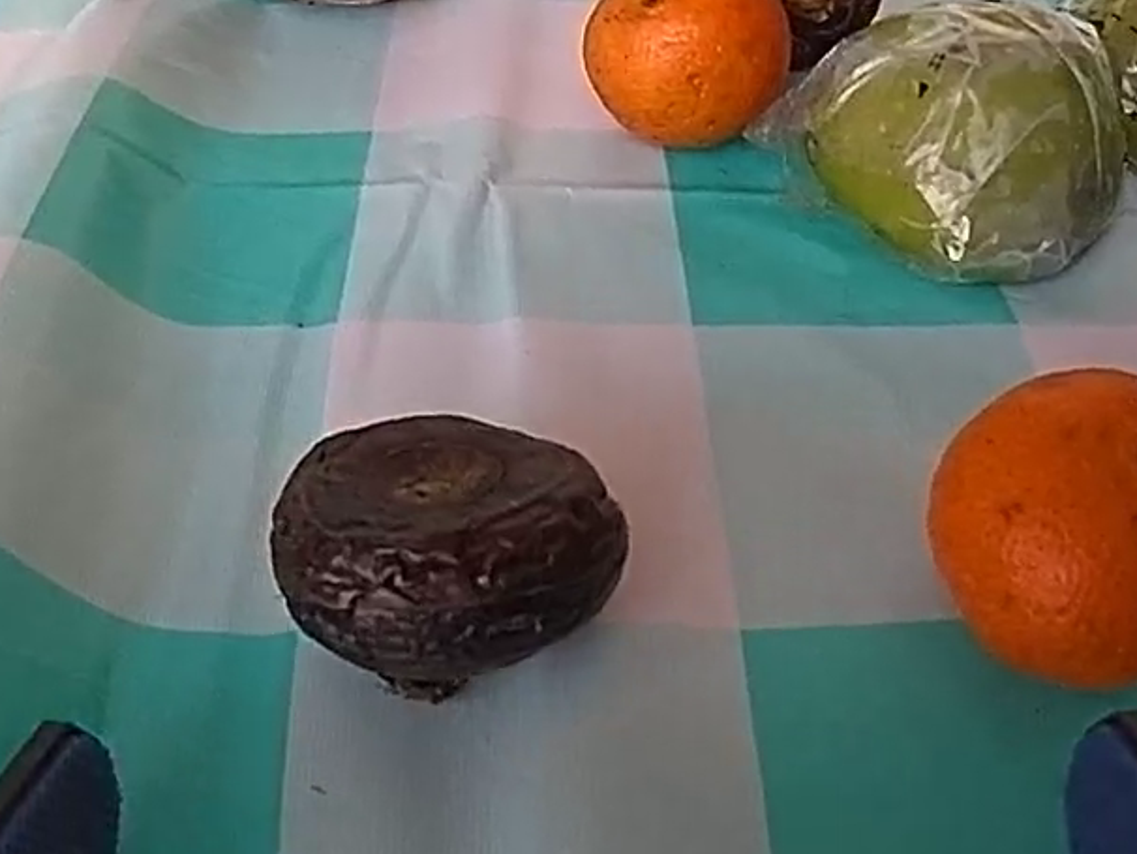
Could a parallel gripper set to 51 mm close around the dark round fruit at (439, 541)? Yes
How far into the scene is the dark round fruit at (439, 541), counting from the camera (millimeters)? About 121 mm
